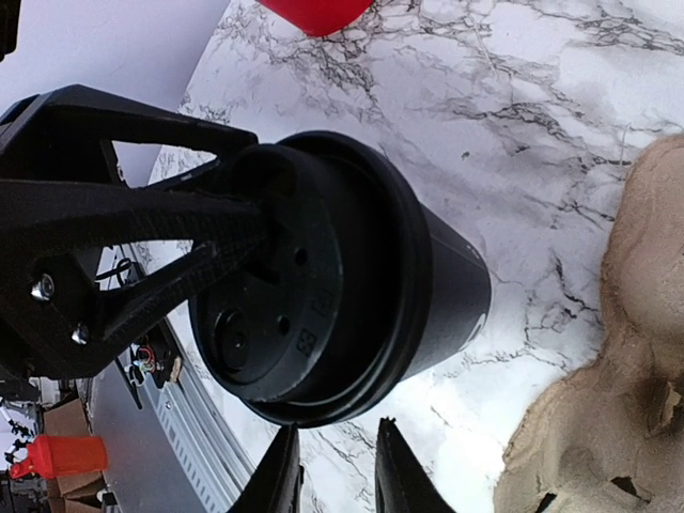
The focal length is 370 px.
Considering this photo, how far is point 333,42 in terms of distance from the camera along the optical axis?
10.78 inches

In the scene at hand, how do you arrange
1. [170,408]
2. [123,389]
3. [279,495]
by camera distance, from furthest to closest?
[123,389]
[170,408]
[279,495]

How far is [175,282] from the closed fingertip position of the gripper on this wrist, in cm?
6.2

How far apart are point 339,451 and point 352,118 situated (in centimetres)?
22.5

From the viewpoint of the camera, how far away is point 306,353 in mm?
78

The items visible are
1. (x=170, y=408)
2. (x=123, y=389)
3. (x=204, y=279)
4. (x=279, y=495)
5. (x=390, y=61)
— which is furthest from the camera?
(x=123, y=389)

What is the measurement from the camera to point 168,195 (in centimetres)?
8.3

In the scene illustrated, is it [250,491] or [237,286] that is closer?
[250,491]

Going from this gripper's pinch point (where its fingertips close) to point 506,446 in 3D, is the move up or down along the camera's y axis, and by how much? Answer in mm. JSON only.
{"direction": "down", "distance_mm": 42}

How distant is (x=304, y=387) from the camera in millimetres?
82

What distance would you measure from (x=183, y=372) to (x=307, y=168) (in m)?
0.349

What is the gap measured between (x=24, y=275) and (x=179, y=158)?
0.421 metres

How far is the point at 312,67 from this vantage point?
28.6cm

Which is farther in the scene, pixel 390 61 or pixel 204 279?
pixel 390 61

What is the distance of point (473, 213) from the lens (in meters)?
0.181

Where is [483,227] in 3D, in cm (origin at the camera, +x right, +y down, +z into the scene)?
(7.6, -1.3, 17.7)

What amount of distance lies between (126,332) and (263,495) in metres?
0.063

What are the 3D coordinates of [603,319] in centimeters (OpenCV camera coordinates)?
(11.4, 2.8, 12.6)

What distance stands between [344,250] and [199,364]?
316 millimetres

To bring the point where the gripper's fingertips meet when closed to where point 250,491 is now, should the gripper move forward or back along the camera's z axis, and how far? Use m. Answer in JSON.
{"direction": "back", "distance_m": 0.031}

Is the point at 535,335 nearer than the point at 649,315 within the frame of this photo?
No

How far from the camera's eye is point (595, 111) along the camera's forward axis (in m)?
0.141

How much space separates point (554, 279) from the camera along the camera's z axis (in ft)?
0.490

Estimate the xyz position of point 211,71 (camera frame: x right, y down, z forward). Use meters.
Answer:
(-0.161, -0.240, 0.429)

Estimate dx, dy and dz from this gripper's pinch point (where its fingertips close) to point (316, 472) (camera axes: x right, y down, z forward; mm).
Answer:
(-12, 99, 130)

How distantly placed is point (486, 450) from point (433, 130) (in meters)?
0.178

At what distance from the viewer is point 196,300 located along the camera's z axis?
0.121m
